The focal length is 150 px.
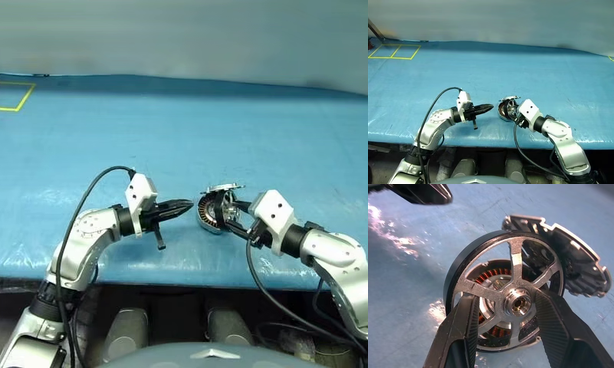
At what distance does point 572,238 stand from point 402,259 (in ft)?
0.627

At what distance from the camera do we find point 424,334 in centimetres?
14.8

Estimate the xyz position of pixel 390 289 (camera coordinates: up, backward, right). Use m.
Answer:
(-0.014, -0.167, -0.110)

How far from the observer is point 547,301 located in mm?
76

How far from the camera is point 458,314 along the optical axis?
0.228 feet

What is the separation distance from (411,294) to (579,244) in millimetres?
165

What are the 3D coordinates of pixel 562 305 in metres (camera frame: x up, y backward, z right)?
(-0.013, -0.071, 0.034)

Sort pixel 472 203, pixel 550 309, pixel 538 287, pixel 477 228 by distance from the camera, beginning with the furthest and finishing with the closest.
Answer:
pixel 472 203 > pixel 477 228 > pixel 538 287 > pixel 550 309

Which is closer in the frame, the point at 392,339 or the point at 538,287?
the point at 538,287

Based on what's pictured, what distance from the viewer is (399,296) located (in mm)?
165

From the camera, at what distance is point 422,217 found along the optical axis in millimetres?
242

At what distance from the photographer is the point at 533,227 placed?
90 millimetres

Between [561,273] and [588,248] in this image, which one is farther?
[561,273]

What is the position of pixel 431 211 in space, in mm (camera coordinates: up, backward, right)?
(110, -252, -98)

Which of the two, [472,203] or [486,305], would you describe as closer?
[486,305]

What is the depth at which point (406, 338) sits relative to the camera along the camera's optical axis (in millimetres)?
144

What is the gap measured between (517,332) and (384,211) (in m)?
0.267

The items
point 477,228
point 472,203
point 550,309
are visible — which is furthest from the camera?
point 472,203

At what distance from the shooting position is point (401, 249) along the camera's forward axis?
20.1 cm

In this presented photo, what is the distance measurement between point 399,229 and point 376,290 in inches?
3.98

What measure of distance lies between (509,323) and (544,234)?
0.060 metres

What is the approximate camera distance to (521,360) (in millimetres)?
149

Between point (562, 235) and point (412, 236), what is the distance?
205 millimetres
